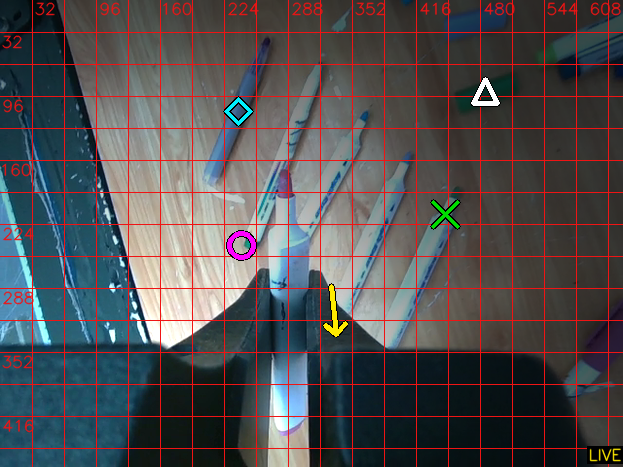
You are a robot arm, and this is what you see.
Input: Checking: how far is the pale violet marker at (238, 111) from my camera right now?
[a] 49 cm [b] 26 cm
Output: b
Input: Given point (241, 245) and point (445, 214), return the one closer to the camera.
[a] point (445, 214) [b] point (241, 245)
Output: a
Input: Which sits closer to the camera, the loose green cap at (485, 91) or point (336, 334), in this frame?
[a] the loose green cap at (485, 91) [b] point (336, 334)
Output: b
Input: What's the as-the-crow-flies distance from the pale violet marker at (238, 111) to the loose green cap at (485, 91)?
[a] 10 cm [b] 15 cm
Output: b
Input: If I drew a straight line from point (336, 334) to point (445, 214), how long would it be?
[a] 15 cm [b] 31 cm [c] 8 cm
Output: a
